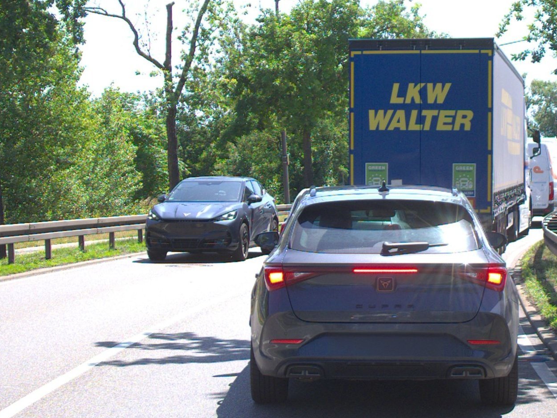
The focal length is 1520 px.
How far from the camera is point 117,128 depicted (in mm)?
48707

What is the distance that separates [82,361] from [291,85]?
3630 centimetres

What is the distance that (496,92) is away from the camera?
2639 centimetres

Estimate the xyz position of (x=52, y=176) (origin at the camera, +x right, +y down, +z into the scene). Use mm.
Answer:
(-6417, -921, 43117)

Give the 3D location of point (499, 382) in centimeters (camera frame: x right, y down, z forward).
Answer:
(132, 103, 908)

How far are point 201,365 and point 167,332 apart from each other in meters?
2.79

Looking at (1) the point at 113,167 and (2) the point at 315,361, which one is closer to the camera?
(2) the point at 315,361

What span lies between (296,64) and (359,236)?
131 feet

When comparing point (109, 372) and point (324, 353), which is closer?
point (324, 353)

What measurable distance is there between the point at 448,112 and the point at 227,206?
504 centimetres

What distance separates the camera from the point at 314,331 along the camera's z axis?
9.00 metres

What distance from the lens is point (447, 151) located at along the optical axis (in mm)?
26708

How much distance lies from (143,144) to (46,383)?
38.6m

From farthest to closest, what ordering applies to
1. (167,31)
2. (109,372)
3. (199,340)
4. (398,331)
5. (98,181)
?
(98,181), (167,31), (199,340), (109,372), (398,331)

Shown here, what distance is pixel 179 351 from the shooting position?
1336 cm

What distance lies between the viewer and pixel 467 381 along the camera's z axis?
901 cm

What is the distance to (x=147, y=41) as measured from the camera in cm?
3838

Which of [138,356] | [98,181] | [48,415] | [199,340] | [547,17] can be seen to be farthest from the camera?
[98,181]

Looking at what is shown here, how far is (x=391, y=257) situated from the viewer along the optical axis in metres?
9.10

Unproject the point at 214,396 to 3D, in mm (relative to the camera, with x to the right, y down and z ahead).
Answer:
(-445, 1295, 10623)

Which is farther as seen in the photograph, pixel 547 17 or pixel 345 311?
pixel 547 17

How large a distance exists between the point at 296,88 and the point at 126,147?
5.81m

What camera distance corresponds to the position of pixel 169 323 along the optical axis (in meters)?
16.1
